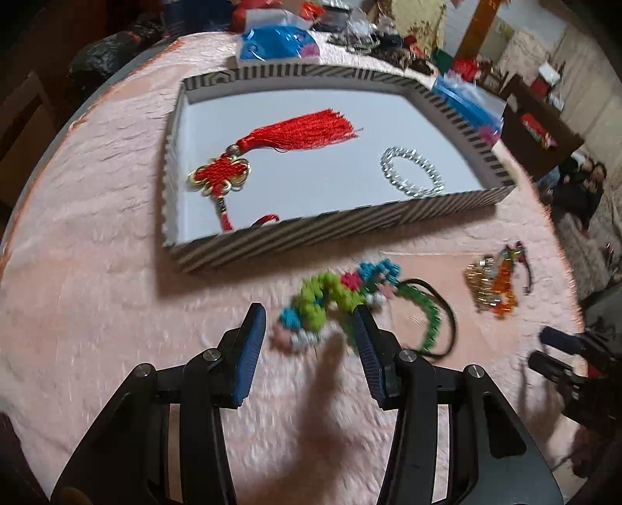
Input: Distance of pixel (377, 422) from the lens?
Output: about 112 millimeters
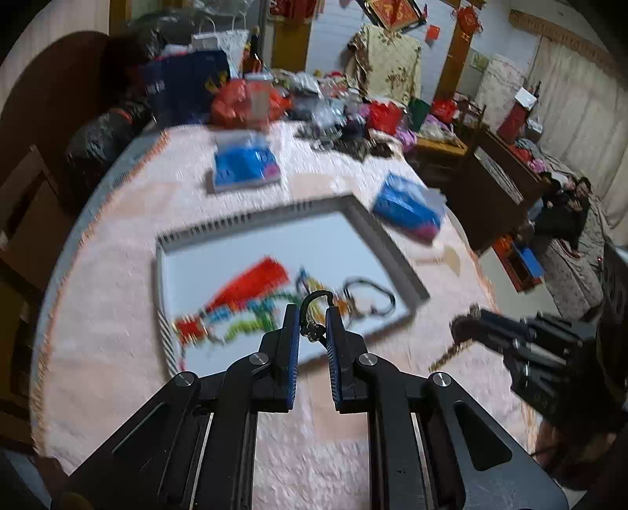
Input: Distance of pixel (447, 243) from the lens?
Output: about 422 millimeters
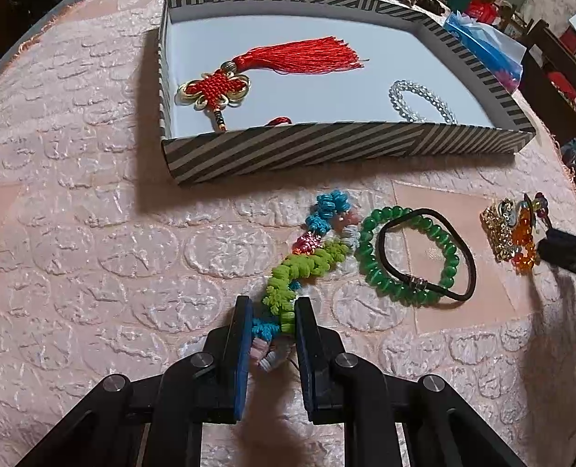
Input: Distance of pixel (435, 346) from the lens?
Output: about 133 millimeters
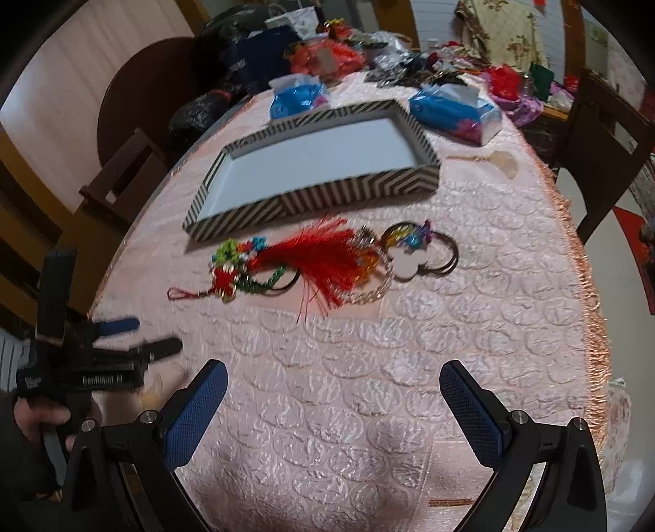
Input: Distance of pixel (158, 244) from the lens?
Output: about 365 millimeters
